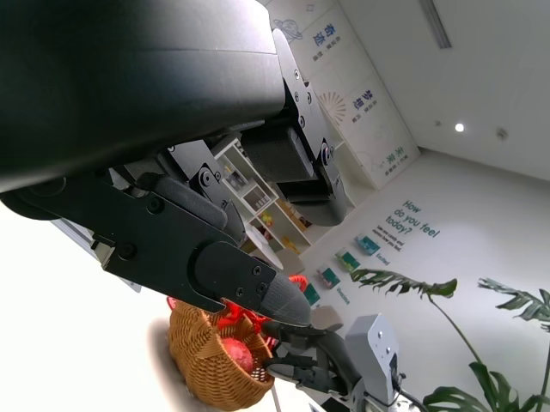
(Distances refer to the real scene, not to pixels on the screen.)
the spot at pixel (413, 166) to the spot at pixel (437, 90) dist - 106 cm
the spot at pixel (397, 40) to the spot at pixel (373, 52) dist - 41 cm
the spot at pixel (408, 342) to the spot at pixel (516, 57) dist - 213 cm
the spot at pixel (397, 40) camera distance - 299 cm
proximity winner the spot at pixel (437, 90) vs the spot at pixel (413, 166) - the spot at pixel (437, 90)
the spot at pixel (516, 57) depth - 219 cm
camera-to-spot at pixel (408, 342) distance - 260 cm
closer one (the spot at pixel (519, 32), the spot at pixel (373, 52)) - the spot at pixel (519, 32)
